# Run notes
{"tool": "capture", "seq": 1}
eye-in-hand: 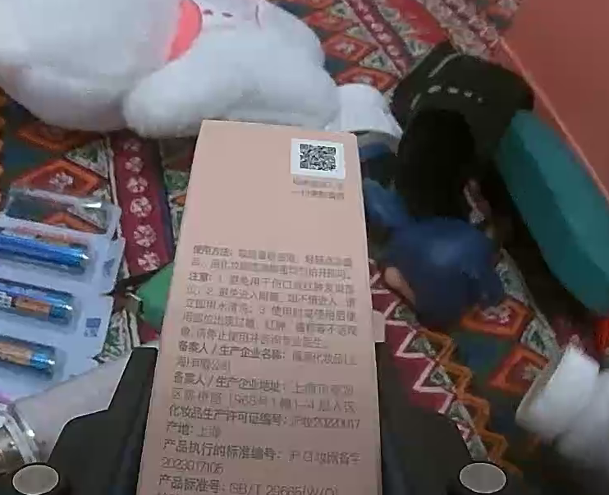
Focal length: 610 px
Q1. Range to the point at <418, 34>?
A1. about 475 millimeters

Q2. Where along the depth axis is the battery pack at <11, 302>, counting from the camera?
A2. about 247 millimeters

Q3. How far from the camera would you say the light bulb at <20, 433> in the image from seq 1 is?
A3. about 192 millimeters

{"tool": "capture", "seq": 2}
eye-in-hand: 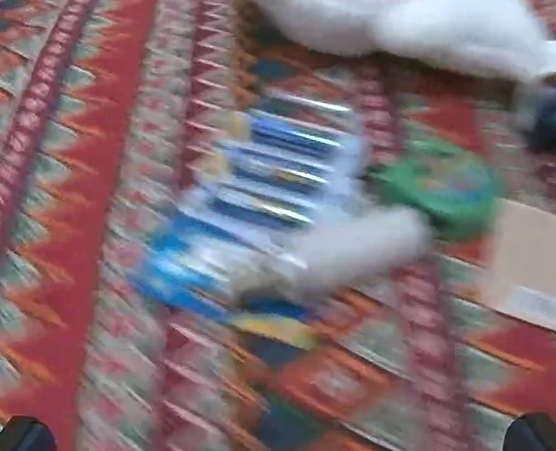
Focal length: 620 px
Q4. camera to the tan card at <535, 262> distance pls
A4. about 288 millimeters

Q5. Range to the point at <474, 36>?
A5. about 328 millimeters

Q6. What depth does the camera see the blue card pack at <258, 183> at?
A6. about 313 millimeters

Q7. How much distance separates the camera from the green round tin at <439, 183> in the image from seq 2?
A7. about 299 millimeters

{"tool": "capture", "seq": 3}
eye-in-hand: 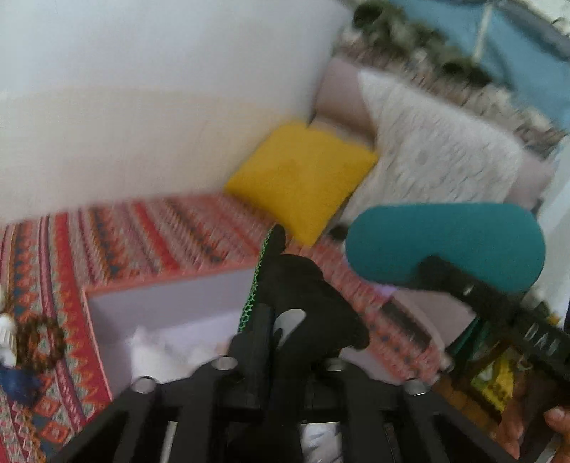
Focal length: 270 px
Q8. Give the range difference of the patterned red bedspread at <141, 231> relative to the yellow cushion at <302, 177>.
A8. about -216 millimeters

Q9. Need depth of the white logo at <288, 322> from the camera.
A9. about 90 millimeters

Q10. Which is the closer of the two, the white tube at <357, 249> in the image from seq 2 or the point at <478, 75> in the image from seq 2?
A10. the white tube at <357, 249> in the image from seq 2

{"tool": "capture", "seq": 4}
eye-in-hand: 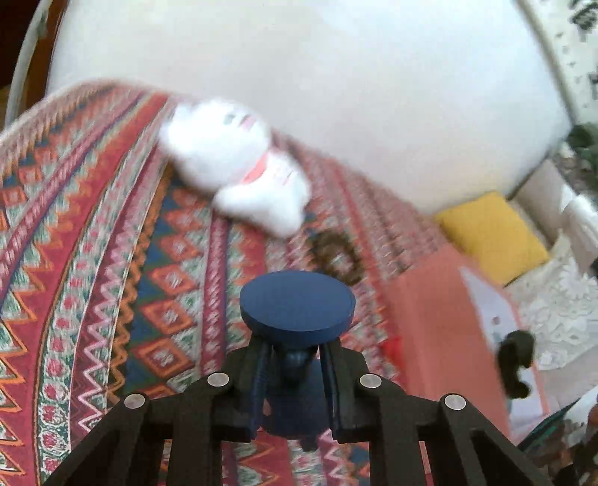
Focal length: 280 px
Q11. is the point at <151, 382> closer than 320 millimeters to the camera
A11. yes

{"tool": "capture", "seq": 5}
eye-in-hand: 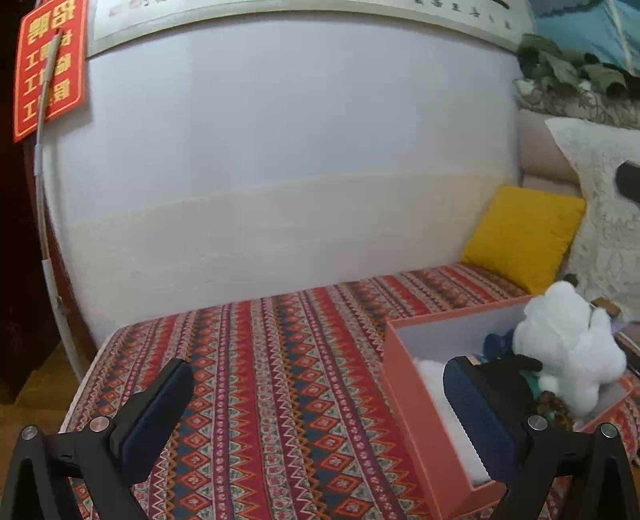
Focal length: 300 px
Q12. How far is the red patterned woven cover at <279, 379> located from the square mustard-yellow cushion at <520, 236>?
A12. about 799 millimeters

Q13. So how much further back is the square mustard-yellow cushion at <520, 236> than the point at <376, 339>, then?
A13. about 169 millimeters

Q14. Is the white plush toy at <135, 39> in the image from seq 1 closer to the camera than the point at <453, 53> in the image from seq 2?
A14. yes

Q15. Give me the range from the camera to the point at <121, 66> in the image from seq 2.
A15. about 384 millimeters

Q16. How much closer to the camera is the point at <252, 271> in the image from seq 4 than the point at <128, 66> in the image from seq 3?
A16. 130 millimeters

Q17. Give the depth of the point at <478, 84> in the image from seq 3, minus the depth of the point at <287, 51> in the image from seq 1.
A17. 164 millimeters

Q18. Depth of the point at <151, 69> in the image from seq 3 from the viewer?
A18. about 476 millimeters

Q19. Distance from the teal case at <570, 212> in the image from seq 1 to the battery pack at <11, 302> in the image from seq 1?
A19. about 269 millimeters

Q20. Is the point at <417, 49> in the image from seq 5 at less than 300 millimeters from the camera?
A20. no

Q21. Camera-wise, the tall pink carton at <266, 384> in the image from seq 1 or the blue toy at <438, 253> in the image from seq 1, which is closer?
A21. the tall pink carton

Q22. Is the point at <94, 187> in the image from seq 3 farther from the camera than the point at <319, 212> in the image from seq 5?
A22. no

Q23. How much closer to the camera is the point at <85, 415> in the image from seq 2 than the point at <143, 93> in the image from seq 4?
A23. 196 millimeters

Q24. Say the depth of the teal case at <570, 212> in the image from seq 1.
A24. about 293 millimeters

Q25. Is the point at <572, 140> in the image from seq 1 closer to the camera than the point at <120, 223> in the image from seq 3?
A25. yes

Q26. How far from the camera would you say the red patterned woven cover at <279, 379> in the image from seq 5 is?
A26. about 511 millimeters

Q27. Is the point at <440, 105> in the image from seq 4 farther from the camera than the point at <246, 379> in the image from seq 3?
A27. yes

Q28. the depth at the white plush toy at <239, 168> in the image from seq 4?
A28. about 294 millimeters

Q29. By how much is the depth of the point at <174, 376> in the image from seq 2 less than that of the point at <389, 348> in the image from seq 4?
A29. 97 millimeters

